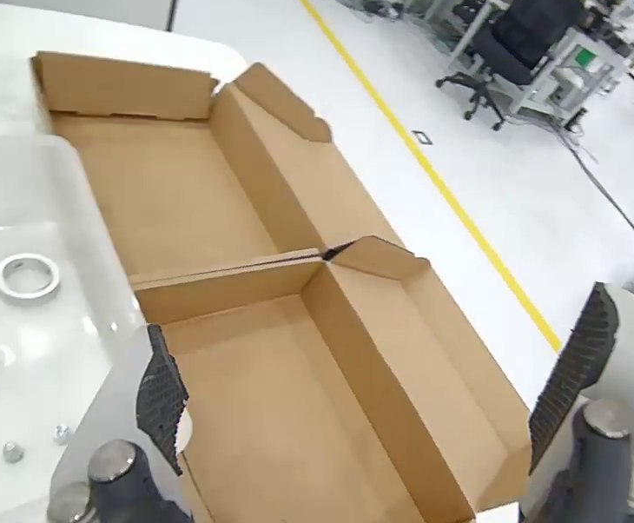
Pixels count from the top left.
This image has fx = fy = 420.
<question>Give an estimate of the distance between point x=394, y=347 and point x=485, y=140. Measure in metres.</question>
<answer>About 2.898 metres</answer>
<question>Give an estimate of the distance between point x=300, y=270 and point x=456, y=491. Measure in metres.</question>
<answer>About 0.284 metres</answer>
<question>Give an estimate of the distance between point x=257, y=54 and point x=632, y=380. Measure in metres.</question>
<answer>About 2.577 metres</answer>
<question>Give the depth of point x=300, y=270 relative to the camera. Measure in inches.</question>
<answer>About 19.2 inches</answer>
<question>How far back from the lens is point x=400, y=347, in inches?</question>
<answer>About 19.6 inches</answer>
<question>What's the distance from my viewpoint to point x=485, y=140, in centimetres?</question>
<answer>About 296.9 centimetres</answer>
